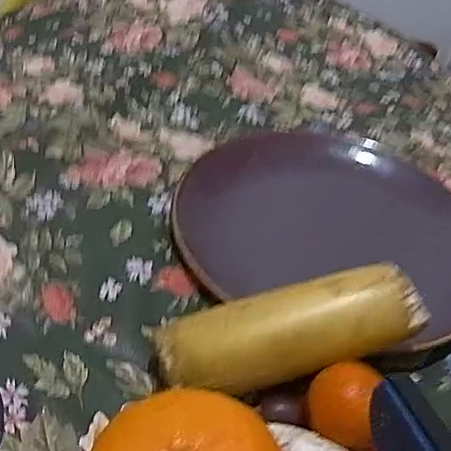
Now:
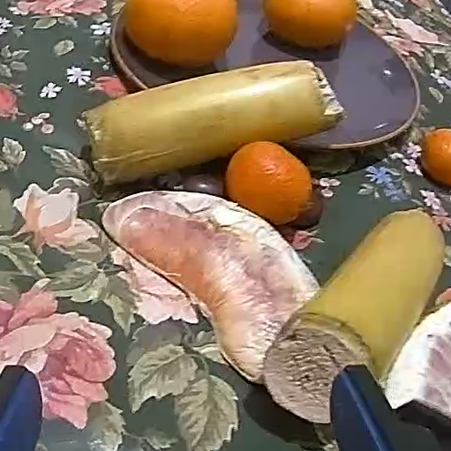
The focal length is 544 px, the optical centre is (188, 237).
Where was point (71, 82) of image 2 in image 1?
[132, 279]
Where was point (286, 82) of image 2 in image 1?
[371, 294]
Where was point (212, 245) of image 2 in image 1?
out of view
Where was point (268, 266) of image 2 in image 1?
out of view
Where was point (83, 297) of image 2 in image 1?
out of view
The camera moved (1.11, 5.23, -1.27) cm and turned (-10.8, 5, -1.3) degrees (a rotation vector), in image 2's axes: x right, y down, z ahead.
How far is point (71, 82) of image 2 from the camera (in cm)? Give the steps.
Match in image 1: (132, 279)
Lens distortion: too large to triangulate
Depth by eye ≈ 27.8 cm
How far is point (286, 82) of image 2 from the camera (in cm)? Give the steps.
Match in image 1: (371, 294)
Lens distortion: too large to triangulate
Depth by eye ≈ 22.6 cm
